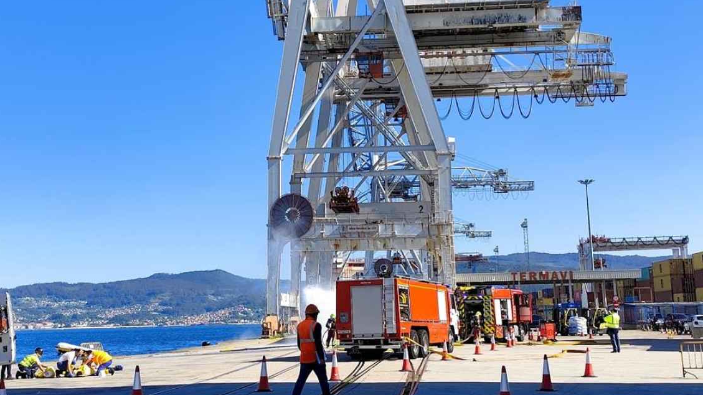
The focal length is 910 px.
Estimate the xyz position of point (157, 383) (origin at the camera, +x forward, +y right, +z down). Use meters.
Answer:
(23.51, -4.99, 4.79)

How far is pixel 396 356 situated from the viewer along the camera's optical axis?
32.0 metres

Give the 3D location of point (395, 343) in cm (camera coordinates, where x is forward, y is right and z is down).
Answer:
(2973, 140, 470)

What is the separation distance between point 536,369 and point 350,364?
19.2ft

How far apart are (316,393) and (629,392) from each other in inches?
246

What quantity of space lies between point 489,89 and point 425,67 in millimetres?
4185

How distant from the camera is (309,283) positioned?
68924mm

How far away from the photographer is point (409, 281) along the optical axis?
3124 cm

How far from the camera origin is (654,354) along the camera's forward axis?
33000mm

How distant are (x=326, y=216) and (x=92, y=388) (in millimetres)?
31826

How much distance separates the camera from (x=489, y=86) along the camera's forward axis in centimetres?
5230

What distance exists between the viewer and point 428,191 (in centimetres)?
6444

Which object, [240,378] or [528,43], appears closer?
[240,378]

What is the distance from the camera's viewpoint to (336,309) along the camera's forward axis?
30.3 meters

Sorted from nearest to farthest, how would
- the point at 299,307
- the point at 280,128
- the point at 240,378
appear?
1. the point at 240,378
2. the point at 280,128
3. the point at 299,307

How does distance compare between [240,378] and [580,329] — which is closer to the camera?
[240,378]

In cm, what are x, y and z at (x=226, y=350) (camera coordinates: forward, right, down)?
(4670, -636, 782)

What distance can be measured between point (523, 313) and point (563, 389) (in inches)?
1173

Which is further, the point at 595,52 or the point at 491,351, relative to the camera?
the point at 595,52

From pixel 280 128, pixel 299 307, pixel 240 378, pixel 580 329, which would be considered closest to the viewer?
pixel 240 378

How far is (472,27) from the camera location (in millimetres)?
44989

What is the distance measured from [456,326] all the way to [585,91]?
18661mm

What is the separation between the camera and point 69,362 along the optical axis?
26.3m
